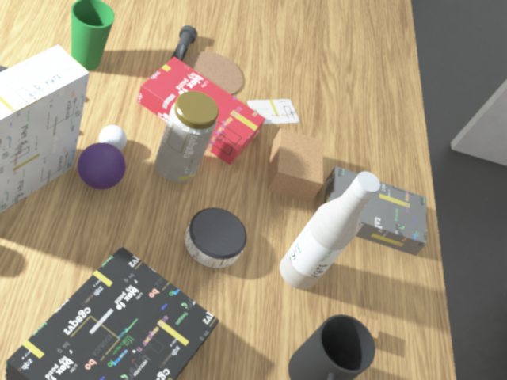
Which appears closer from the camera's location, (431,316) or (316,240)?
(316,240)

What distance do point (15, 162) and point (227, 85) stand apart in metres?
0.442

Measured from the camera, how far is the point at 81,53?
1022 mm

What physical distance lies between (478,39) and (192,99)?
2373 millimetres

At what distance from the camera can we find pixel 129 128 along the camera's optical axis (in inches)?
40.04

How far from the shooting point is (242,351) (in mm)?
862

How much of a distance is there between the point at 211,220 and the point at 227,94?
0.251m

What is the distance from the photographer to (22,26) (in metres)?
1.069

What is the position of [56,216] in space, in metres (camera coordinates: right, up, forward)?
(-0.269, -0.036, 0.888)

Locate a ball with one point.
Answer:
(114, 136)

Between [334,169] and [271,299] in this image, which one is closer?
[271,299]

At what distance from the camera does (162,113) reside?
1040mm

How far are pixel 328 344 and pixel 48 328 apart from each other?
0.367 meters

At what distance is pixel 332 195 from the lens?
3.356ft

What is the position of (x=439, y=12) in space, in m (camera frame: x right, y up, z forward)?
(0.843, 0.807, 2.953)

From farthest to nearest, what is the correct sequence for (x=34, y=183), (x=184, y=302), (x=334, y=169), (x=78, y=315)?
(x=334, y=169) > (x=34, y=183) > (x=184, y=302) > (x=78, y=315)

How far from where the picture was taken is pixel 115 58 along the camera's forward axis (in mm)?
1094

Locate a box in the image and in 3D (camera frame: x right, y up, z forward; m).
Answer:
(231, 112), at (-0.035, 0.126, 1.053)

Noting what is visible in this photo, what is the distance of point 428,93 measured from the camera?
2.579 metres
